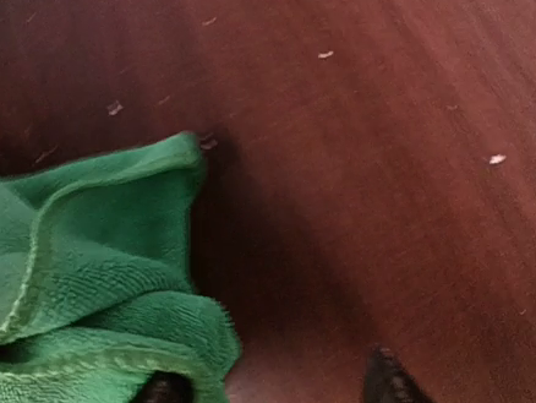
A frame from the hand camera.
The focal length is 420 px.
From the end effector fingertips to the green towel at x=34, y=294 it is 6.1cm.
